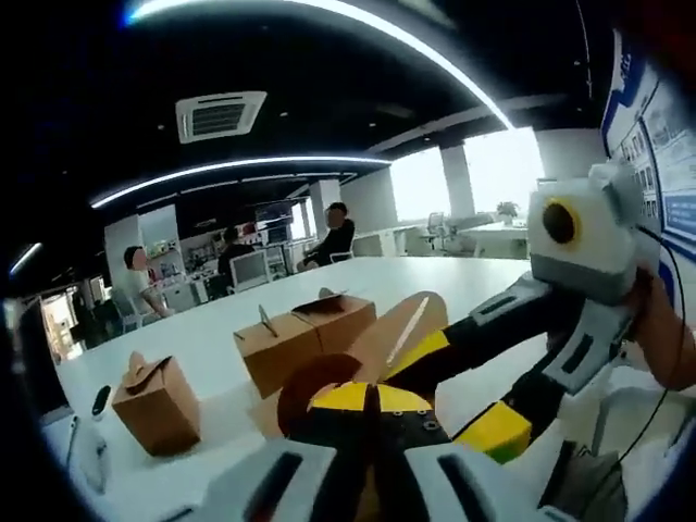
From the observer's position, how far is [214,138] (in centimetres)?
218.8

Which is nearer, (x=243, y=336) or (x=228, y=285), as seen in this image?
(x=243, y=336)

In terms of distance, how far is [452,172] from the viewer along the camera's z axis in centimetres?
417.5

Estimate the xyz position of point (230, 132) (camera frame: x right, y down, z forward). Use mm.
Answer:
(-1568, -1713, 1928)

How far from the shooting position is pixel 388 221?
18.227 feet

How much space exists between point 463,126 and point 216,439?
501.8cm

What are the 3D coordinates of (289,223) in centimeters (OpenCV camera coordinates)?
(-110.2, -82.1, 320.4)

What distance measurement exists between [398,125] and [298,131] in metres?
1.814

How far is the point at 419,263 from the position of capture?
2.977 ft

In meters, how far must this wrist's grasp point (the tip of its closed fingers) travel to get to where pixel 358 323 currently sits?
0.185

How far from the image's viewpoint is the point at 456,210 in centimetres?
438.2

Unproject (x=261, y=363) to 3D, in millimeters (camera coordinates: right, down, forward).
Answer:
(-116, 95, 228)

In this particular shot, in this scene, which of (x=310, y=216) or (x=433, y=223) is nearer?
(x=433, y=223)

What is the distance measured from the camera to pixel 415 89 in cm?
228.4

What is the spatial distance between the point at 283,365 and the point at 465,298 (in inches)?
15.87

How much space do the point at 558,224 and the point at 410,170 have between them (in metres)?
5.438

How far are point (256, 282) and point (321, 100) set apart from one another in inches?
95.05

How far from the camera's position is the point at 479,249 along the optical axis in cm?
229.4

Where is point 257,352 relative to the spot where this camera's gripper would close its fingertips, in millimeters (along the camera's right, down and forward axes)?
(-116, 31, 101)

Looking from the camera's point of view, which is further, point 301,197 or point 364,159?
point 301,197

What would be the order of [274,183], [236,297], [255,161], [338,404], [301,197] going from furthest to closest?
[301,197], [274,183], [255,161], [236,297], [338,404]

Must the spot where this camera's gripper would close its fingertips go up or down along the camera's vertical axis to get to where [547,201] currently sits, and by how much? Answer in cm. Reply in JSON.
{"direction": "up", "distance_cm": 9.4}

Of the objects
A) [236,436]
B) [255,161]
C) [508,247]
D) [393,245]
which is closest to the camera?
[236,436]

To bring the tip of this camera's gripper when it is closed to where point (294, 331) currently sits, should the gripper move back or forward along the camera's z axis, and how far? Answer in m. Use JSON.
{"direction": "forward", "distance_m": 0.142}

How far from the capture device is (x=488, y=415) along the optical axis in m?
0.072

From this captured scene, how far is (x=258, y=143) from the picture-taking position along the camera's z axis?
2.845 meters

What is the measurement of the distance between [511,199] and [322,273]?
412.2 centimetres
